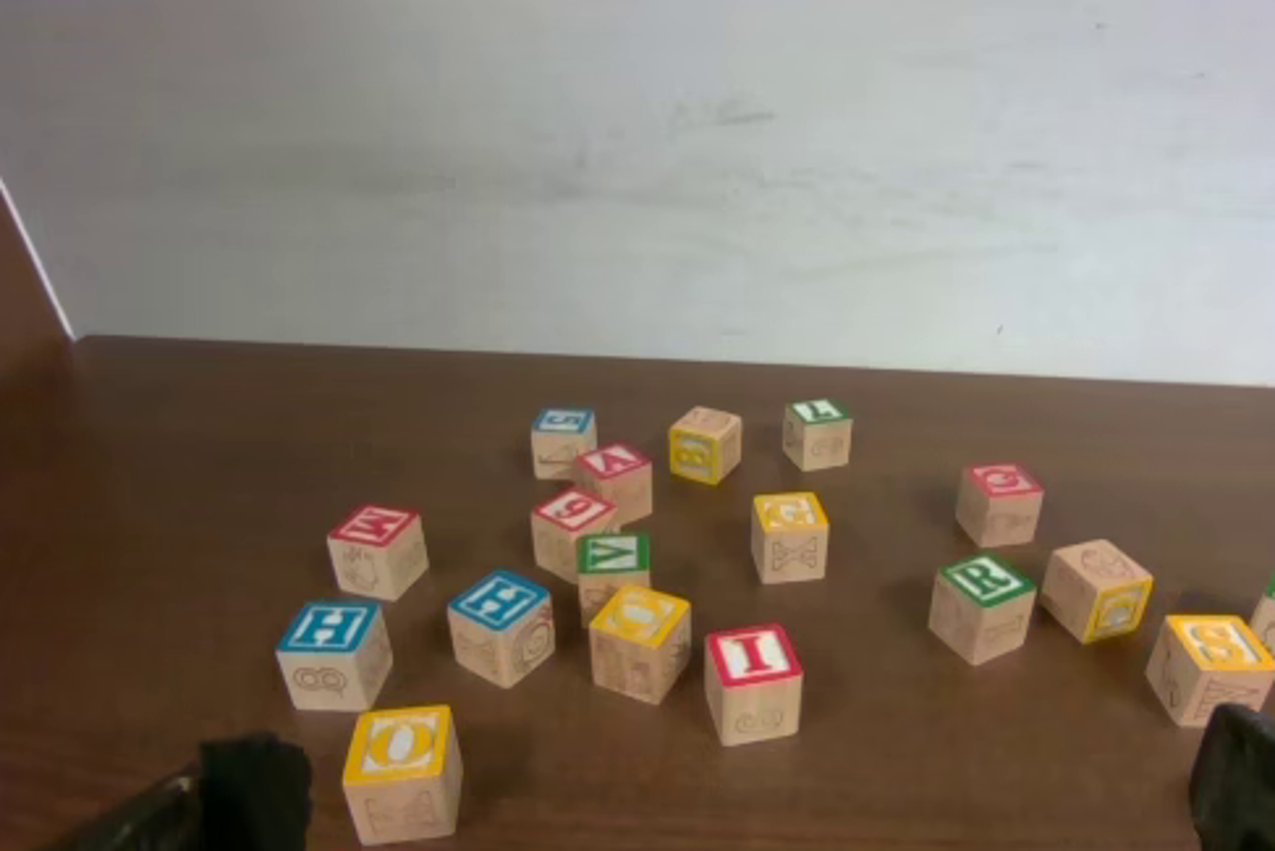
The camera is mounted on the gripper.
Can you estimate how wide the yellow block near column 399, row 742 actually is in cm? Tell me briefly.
Close to 3.1 centimeters.

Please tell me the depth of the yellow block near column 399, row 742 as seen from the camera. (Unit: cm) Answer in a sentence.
The camera is 27.7 centimeters from the yellow block near column 399, row 742.

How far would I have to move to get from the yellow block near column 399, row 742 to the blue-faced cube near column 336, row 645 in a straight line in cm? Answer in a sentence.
My estimate is 6.0 centimeters.

